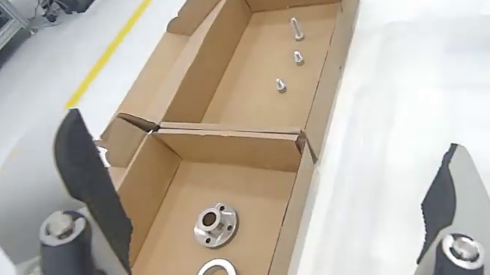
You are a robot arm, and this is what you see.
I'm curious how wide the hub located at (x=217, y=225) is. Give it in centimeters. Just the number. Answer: 5
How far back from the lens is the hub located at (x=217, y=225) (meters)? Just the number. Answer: 0.41
